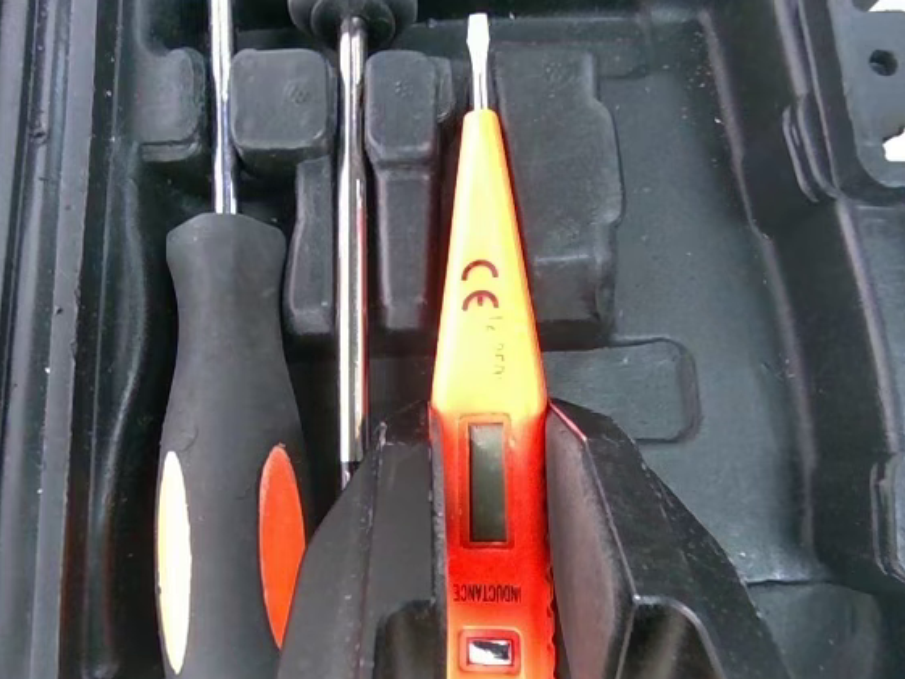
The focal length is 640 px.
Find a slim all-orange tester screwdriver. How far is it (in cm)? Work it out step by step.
Pixel: (481, 402)
Edge pixels: (433, 388), (545, 385)
Span in pixels = sqrt((545 - 433)^2 + (388 - 385)^2) = 112 px
True span: about 1.7 cm
Distance = focal length * true span / span in pixels = 640 * 1.7 / 112 = 9.7 cm
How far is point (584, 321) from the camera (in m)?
0.11
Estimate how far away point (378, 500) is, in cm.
7.3
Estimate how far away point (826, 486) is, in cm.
10.8
